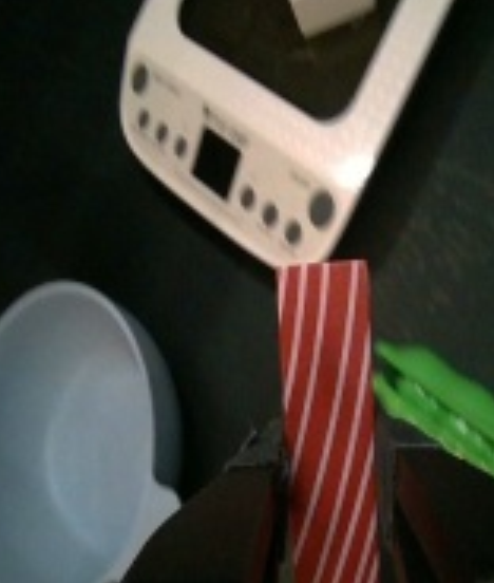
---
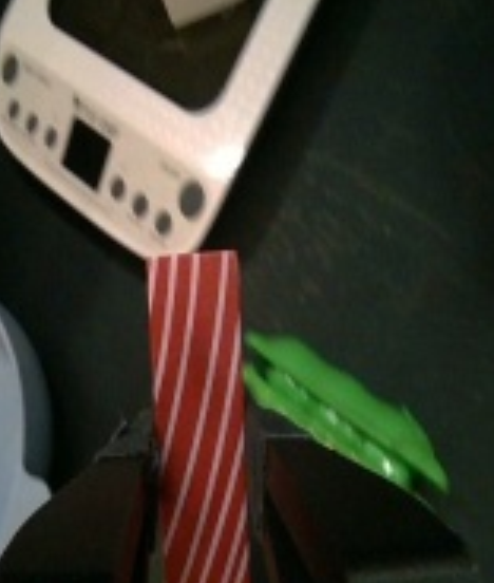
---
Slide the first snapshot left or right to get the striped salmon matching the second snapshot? left
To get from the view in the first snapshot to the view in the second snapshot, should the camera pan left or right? right
